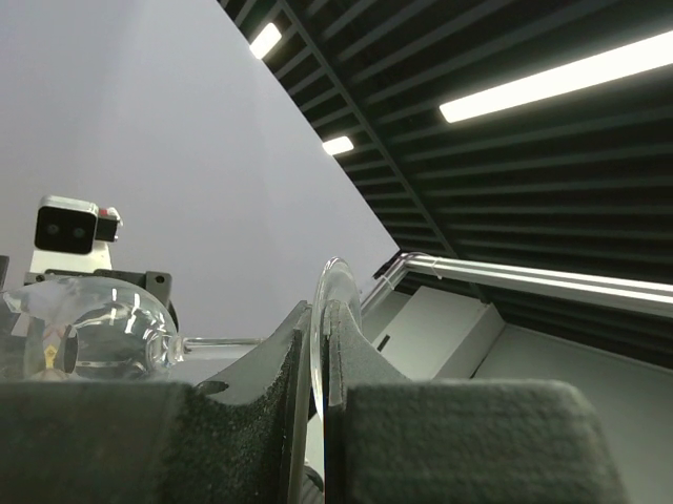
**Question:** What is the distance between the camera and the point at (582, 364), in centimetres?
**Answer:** 261.0 centimetres

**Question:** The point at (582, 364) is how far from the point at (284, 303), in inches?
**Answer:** 97.2 inches

